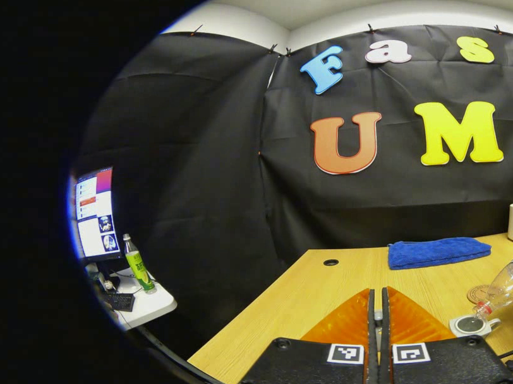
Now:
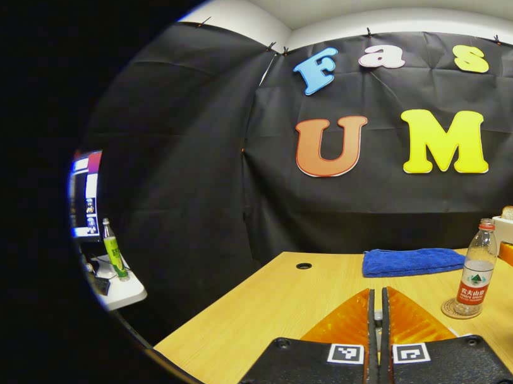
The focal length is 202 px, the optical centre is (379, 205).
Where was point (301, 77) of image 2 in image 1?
[309, 77]
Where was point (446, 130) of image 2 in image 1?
[459, 121]
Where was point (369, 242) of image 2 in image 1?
[393, 235]
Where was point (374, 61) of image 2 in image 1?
[380, 57]
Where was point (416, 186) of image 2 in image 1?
[435, 177]
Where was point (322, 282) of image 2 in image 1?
[351, 277]
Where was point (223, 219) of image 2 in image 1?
[246, 221]
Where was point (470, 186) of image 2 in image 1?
[487, 175]
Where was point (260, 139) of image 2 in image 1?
[275, 140]
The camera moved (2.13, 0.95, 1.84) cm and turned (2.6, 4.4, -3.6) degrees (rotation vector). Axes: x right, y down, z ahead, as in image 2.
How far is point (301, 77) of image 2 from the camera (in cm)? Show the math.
In image 1: (309, 77)
Lens distortion: too large to triangulate
Estimated depth ~ 78.2 cm
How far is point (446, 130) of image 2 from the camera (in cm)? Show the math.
In image 1: (459, 121)
Lens distortion: too large to triangulate
Estimated depth ~ 72.8 cm
